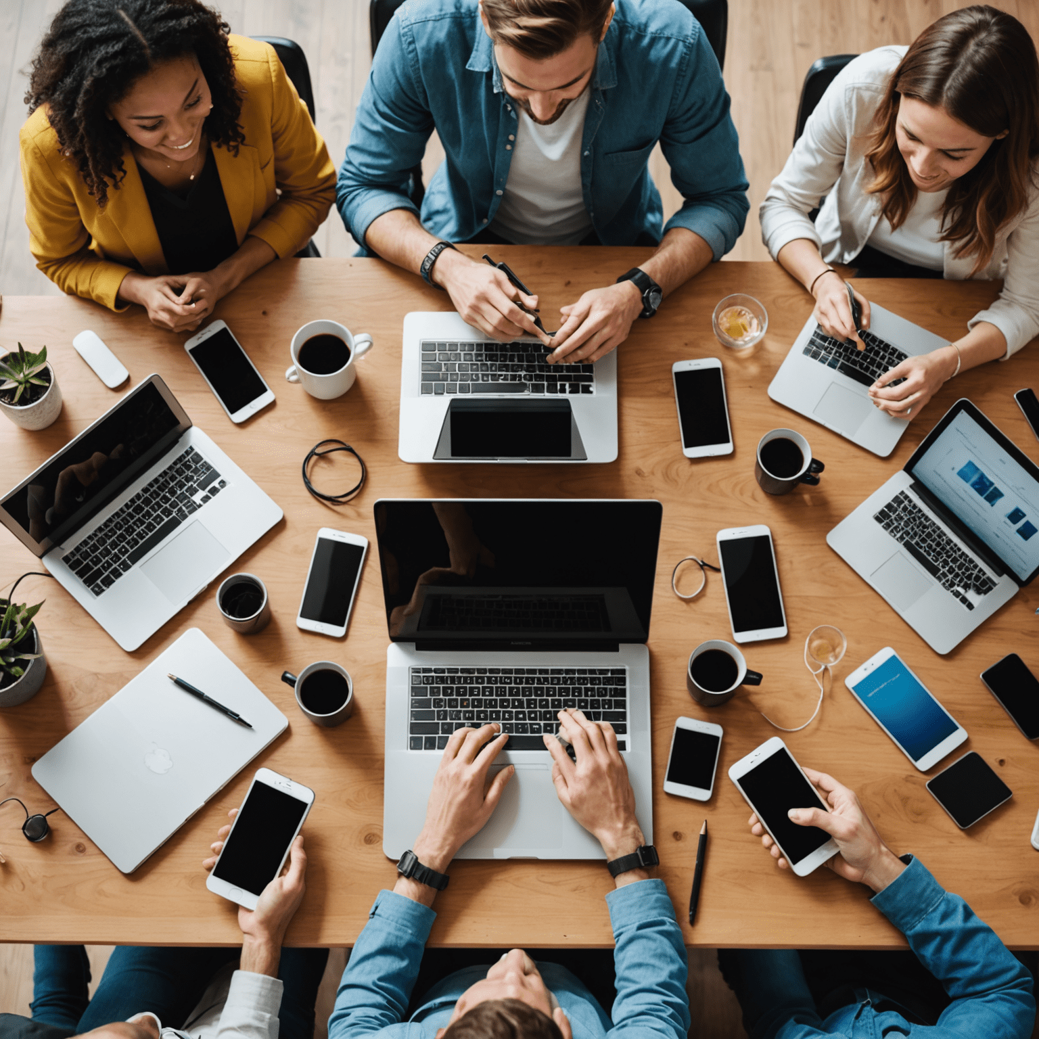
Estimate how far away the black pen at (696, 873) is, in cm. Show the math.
Opposite edges: (705, 820), (690, 924)
True size across the view ≈ 17.1 cm
Apparent size = sqrt((705 - 690)^2 + (924 - 820)^2) = 105 px
Focal length ≈ 830 px
Distance from the camera = focal length * true size / apparent size = 830 * 17.1 / 105 = 135.2 cm
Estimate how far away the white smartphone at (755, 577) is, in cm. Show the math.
Opposite edges: (742, 527), (761, 640)
True size across the view ≈ 20.7 cm
Apparent size = sqrt((761 - 742)^2 + (640 - 527)^2) = 115 px
Distance from the camera = focal length * true size / apparent size = 830 * 20.7 / 115 = 149.4 cm
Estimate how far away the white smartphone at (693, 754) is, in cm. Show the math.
Opposite edges: (700, 720), (686, 797)
True size across the view ≈ 13.3 cm
Apparent size = sqrt((700 - 686)^2 + (797 - 720)^2) = 78 px
Distance from the camera = focal length * true size / apparent size = 830 * 13.3 / 78 = 141.5 cm
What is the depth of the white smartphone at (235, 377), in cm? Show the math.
Opposite edges: (202, 330), (257, 412)
True size across the view ≈ 19.3 cm
Apparent size = sqrt((257 - 202)^2 + (412 - 330)^2) = 99 px
Distance from the camera = focal length * true size / apparent size = 830 * 19.3 / 99 = 161.8 cm
